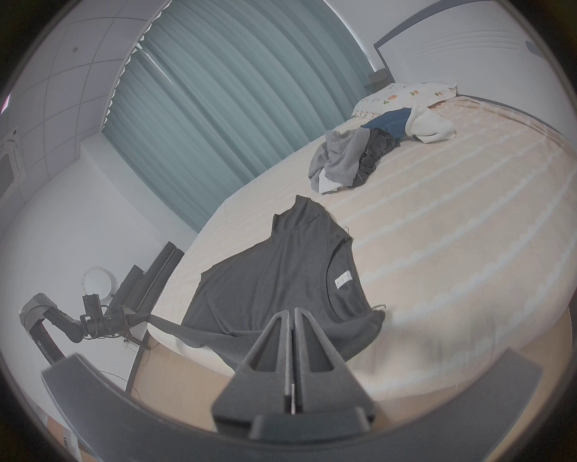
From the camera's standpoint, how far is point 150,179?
187.5 centimetres

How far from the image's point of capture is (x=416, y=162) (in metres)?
0.314

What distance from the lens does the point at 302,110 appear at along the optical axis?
1.264 m

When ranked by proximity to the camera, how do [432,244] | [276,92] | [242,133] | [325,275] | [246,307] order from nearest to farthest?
[432,244], [325,275], [246,307], [276,92], [242,133]

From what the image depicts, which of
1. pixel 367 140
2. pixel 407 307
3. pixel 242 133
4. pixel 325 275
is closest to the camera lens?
pixel 407 307

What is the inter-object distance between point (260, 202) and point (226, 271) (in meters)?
0.440

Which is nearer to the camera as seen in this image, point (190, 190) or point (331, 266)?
point (331, 266)

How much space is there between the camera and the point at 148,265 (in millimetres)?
1773

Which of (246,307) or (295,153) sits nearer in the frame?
(246,307)

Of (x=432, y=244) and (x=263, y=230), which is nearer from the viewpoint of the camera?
(x=432, y=244)

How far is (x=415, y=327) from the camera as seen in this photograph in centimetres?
13.8

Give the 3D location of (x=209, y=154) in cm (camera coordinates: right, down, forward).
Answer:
(-94.9, -91.7, 163.7)

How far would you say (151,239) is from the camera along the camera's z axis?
74.98 inches

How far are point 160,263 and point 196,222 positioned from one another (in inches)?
35.78

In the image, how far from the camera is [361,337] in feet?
0.481

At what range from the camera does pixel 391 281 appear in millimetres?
196

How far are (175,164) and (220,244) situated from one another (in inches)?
71.38

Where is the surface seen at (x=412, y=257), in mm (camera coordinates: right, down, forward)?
(190, 39, 197)

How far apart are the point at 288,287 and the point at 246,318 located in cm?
11.7

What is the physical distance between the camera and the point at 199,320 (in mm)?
397

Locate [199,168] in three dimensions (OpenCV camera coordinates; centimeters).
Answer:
(-114.6, -80.4, 176.9)

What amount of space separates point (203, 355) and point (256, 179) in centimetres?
136.0

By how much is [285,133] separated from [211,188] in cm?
122.1
